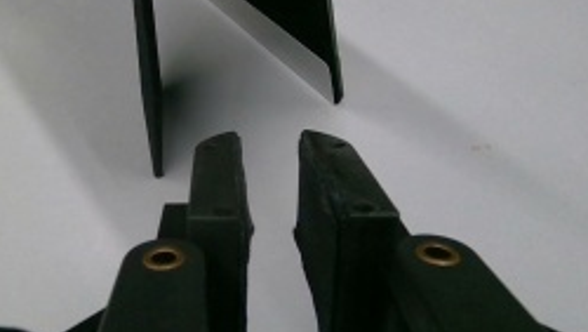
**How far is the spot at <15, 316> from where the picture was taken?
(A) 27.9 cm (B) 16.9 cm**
B

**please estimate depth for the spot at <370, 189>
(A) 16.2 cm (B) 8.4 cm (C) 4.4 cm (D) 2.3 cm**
B

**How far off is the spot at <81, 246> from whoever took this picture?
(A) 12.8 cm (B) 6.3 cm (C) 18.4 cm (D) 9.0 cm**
C

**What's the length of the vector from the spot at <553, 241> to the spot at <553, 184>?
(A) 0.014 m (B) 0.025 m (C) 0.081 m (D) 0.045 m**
B

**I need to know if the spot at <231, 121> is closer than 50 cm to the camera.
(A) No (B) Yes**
B

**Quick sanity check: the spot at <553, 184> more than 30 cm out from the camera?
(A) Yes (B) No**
B

